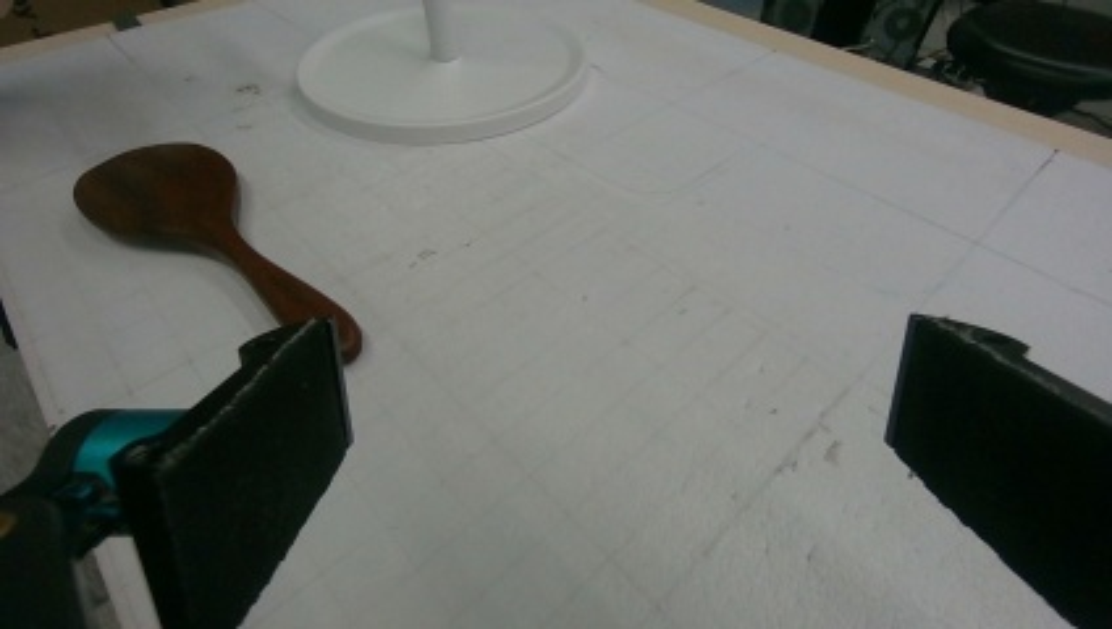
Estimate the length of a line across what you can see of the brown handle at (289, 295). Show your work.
Real span ≈ 1.8 cm
Edges: (275, 315), (300, 281)
Apparent span = √((300 − 275)² + (315 − 281)²) = 42 px
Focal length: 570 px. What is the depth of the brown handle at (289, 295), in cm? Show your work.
Depth = focal length × real span ÷ apparent span = 570 × 1.8 ÷ 42 = 24.4 cm
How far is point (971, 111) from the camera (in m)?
0.374
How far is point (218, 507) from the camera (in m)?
0.062
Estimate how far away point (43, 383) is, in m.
0.229
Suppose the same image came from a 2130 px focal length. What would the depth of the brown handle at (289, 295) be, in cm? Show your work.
Depth = focal length × real span ÷ apparent span = 2130 × 1.8 ÷ 42 = 91.3 cm
